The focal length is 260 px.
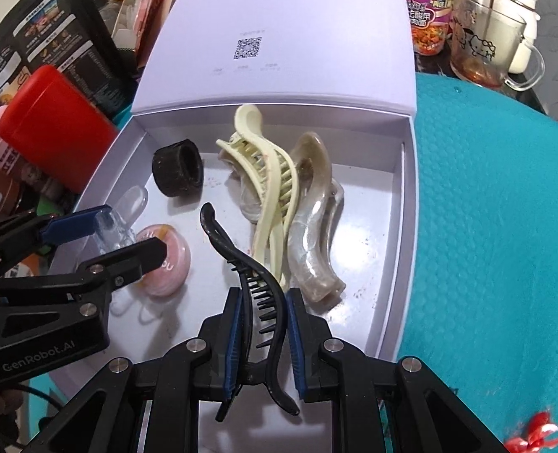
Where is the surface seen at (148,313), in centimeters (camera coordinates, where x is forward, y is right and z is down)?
(16.5, -9.5, 6.5)

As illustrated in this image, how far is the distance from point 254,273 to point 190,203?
4.23 inches

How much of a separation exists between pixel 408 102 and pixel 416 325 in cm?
12.8

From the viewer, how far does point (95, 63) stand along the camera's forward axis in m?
0.212

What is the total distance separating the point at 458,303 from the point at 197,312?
168 millimetres

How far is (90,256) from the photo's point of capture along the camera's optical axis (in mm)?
172

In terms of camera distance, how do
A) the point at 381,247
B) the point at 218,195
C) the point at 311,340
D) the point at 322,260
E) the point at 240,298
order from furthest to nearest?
1. the point at 218,195
2. the point at 381,247
3. the point at 322,260
4. the point at 240,298
5. the point at 311,340

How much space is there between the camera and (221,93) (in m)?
0.155

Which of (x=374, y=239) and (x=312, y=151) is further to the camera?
(x=374, y=239)

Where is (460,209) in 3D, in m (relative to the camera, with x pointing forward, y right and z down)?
(0.147, 0.126, -0.012)

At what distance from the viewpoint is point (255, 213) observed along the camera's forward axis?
5.53 inches

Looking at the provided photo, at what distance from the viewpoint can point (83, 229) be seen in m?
0.141

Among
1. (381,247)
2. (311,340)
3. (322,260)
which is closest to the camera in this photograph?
(311,340)

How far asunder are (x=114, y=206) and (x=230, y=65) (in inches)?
5.92

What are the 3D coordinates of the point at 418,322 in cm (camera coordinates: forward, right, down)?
(12.9, 8.3, 5.6)

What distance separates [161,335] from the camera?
0.156m

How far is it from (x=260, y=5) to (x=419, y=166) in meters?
0.175

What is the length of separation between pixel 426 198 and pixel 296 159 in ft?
0.318

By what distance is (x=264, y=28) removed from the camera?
0.146m

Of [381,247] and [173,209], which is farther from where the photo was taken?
[173,209]

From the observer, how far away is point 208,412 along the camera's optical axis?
12.8 cm

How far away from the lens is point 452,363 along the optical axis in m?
0.112
